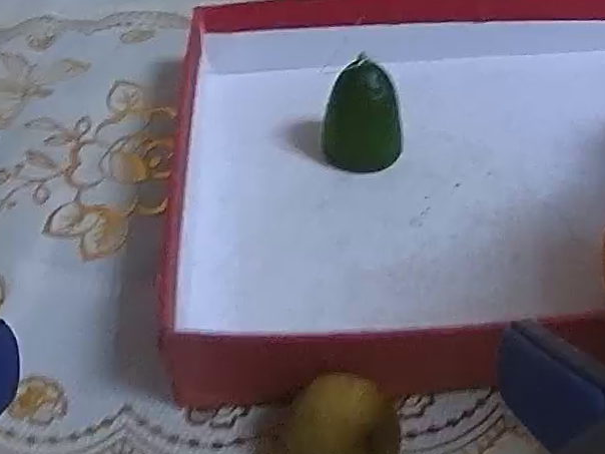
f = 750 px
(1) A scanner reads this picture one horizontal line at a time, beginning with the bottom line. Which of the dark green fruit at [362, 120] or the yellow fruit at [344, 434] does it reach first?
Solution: the yellow fruit
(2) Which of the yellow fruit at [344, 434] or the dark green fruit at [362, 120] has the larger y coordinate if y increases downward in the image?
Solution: the yellow fruit
